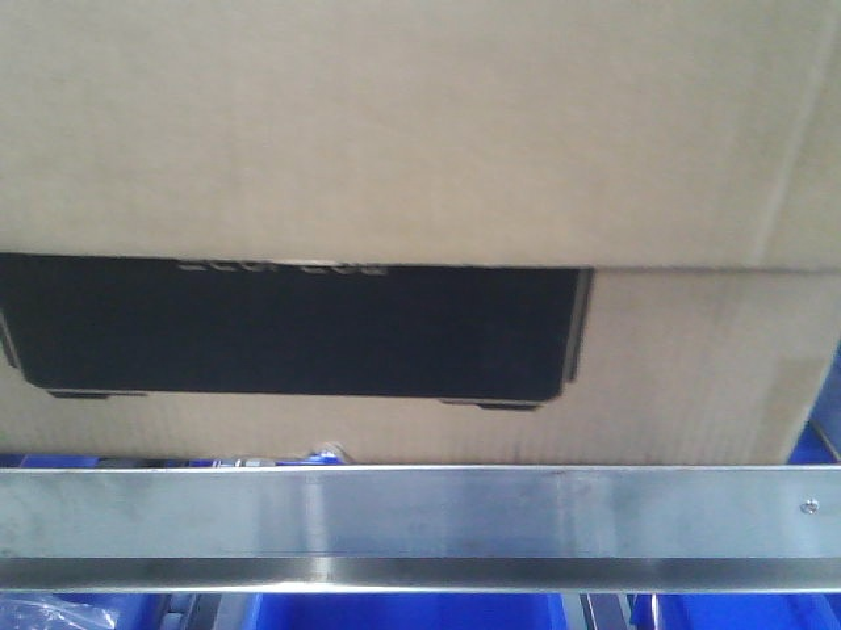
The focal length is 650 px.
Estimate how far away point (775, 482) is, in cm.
31.5
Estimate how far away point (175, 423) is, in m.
0.306
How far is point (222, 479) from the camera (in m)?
0.316
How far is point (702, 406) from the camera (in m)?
0.294
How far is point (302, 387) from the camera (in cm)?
29.4
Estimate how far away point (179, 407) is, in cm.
30.1
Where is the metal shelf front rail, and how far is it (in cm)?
(222, 523), 33.1 cm
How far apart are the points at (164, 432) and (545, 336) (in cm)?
18.5
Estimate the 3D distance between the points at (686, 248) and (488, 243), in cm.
7.6
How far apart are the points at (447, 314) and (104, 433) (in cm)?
17.6
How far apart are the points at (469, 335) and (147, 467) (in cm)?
17.2
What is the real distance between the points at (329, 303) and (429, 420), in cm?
7.5
